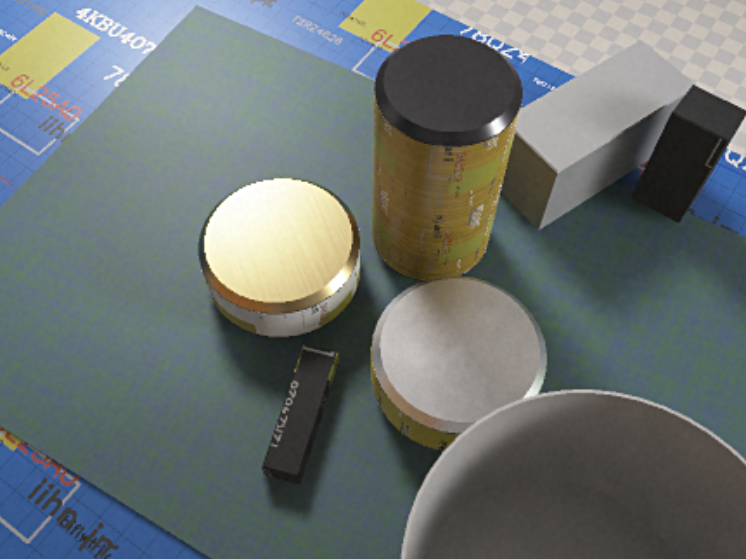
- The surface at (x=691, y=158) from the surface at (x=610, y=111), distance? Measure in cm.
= 4.9
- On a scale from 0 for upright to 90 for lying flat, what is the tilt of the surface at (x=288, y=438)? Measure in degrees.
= 90
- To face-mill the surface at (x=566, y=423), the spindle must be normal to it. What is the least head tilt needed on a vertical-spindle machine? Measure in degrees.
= 88
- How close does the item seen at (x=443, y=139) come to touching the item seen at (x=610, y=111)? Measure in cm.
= 2.0
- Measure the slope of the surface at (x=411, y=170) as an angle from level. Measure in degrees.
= 90
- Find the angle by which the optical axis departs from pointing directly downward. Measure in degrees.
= 31
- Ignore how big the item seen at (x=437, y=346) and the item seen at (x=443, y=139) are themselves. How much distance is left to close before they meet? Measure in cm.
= 1.3
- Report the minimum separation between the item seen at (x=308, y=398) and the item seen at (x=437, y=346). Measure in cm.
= 1.7
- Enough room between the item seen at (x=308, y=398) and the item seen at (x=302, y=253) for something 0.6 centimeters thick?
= Yes
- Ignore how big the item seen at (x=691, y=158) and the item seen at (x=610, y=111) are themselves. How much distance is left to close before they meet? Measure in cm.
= 0.6
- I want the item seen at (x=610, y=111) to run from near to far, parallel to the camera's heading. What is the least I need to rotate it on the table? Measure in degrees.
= 53
